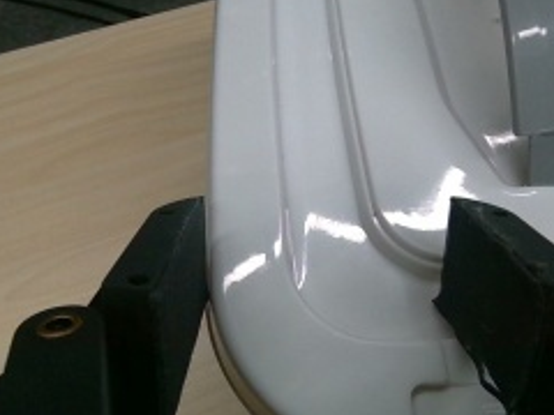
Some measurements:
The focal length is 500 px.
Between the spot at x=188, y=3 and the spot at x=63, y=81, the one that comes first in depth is the spot at x=63, y=81.
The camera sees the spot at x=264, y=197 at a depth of 4.9 inches.
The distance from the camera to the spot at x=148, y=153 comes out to 11.4 inches.
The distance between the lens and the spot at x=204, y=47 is 13.5 inches.
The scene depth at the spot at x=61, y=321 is 2.7 inches.
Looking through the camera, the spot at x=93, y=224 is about 10.4 inches away.
